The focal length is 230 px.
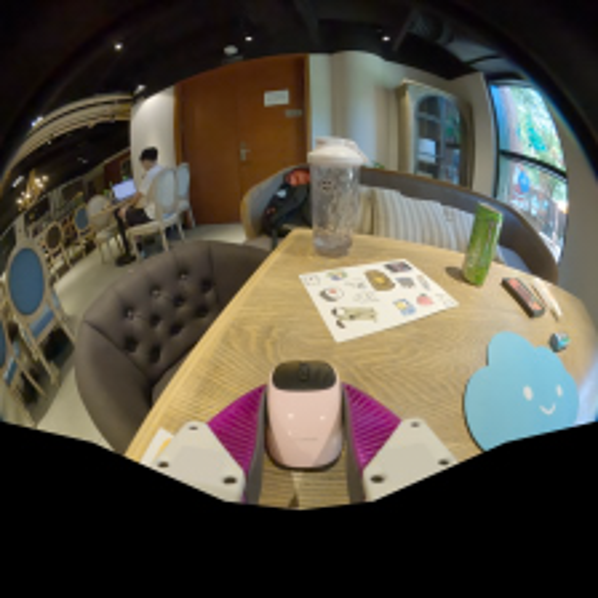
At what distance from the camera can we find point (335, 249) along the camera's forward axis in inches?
16.42

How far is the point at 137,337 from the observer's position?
0.461 m

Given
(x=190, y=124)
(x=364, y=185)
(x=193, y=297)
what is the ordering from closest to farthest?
(x=193, y=297) → (x=364, y=185) → (x=190, y=124)

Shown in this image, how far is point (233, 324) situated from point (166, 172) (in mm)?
2364

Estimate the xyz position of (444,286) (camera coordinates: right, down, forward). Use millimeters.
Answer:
(247, -20, 342)

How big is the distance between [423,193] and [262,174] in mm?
2153

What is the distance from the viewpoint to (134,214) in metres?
1.810

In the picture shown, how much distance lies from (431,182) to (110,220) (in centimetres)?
347.2

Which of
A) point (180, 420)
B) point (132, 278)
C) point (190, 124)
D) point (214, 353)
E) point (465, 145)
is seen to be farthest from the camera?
point (190, 124)

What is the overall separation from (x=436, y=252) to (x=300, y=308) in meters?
0.358

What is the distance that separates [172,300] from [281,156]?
2.636 metres

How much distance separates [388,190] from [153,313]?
127.4cm

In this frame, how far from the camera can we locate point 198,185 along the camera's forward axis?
9.138 feet

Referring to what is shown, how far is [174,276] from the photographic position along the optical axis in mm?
565

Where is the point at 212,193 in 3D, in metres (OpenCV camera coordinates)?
(-1.206, -1.452, 2.840)

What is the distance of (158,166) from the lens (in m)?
1.751

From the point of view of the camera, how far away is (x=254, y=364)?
0.235 meters

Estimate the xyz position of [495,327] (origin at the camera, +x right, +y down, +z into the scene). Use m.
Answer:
(0.296, 0.043, 0.255)

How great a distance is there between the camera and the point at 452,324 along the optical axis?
0.883 feet

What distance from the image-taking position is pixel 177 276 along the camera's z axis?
1.877 ft

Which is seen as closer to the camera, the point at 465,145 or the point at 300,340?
the point at 300,340

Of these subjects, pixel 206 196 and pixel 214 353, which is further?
pixel 206 196

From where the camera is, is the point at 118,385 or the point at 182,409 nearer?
the point at 182,409
